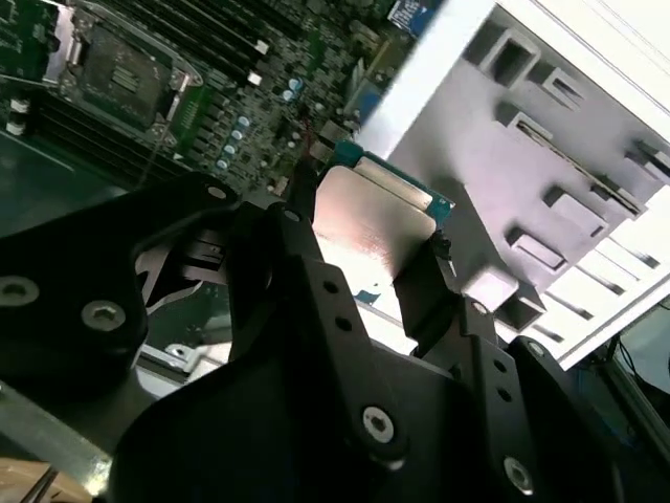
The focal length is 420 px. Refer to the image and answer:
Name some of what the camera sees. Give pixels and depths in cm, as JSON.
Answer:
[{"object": "cpu", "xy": [371, 225], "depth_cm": 14.2}]

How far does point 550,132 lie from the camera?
0.313 m

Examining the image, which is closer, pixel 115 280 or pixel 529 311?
pixel 115 280

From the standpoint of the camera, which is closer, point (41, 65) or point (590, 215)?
point (41, 65)

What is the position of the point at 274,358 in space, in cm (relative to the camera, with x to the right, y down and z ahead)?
(-1.1, 2.0, 7.5)

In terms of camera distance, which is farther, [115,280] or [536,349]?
[536,349]

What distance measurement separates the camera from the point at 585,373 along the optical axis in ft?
3.863

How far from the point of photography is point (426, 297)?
0.135 metres

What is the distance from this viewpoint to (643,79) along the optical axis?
314 millimetres

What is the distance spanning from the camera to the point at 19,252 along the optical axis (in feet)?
0.218

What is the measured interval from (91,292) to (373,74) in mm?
176

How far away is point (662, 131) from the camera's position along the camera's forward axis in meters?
0.333

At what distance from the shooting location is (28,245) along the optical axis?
69 mm

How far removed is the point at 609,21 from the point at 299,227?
0.323 meters

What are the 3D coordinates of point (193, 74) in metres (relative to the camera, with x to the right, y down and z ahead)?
(-0.105, -0.131, 0.310)

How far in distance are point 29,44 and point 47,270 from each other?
33.7 cm

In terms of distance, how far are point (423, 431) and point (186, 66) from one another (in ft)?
1.031

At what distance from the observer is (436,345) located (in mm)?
116
